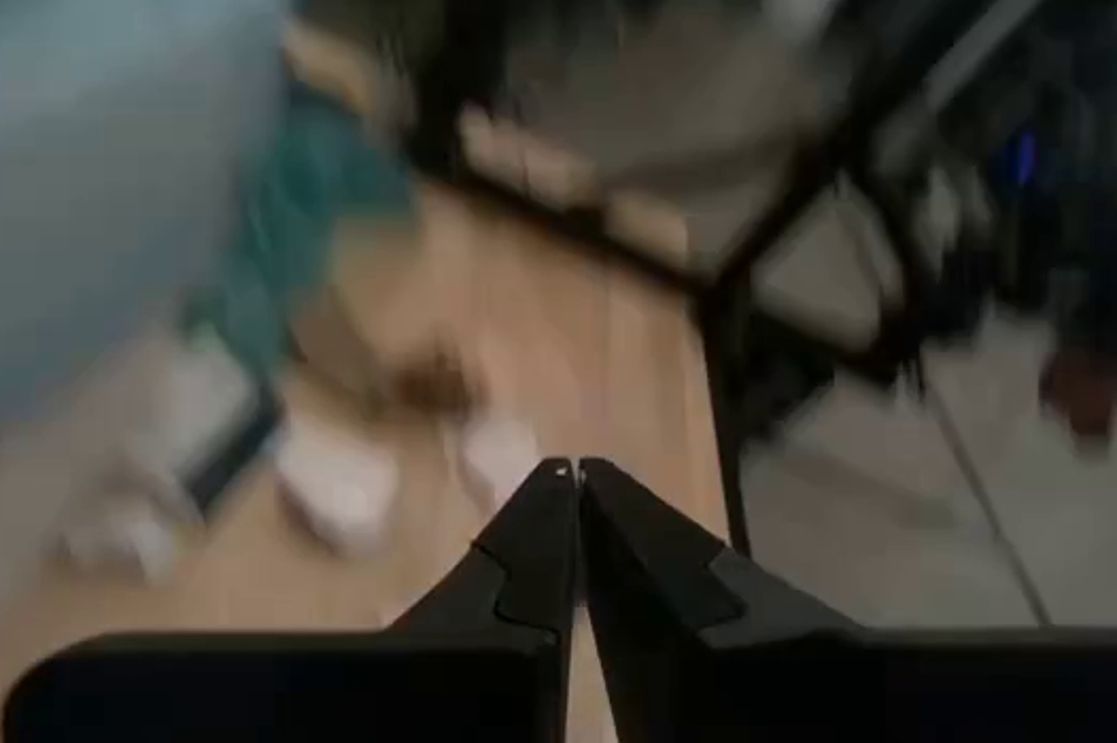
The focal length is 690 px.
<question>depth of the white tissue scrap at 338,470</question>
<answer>432 millimetres</answer>
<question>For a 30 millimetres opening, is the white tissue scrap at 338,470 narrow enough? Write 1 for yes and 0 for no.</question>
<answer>0</answer>
